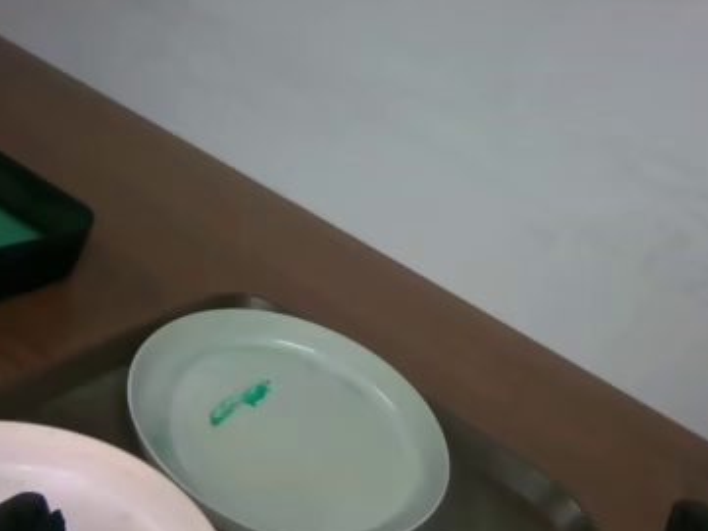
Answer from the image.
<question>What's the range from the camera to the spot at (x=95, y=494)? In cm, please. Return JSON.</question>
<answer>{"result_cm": 28}</answer>
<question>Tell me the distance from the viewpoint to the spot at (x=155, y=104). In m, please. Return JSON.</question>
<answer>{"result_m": 0.75}</answer>
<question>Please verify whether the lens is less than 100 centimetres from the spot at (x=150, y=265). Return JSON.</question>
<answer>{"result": true}</answer>
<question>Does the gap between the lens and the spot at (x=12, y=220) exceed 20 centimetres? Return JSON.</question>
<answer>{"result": true}</answer>
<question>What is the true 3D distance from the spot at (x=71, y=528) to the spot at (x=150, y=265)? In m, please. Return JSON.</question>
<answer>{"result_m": 0.25}</answer>
